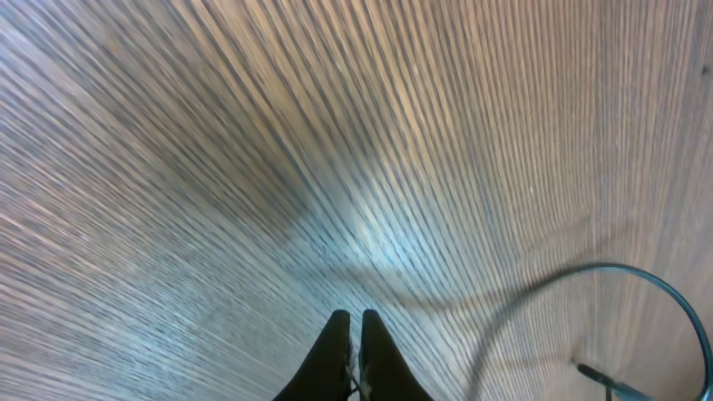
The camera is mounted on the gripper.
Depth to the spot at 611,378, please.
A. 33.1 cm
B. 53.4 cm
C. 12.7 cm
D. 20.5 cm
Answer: A. 33.1 cm
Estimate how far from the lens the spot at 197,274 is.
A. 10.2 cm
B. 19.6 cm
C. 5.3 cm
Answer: A. 10.2 cm
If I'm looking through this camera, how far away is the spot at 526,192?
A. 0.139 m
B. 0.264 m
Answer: A. 0.139 m
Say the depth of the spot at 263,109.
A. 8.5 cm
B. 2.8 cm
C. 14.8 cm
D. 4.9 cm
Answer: A. 8.5 cm
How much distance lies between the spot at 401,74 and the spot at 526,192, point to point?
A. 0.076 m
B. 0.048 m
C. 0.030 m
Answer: A. 0.076 m
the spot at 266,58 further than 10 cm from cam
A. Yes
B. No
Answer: B. No
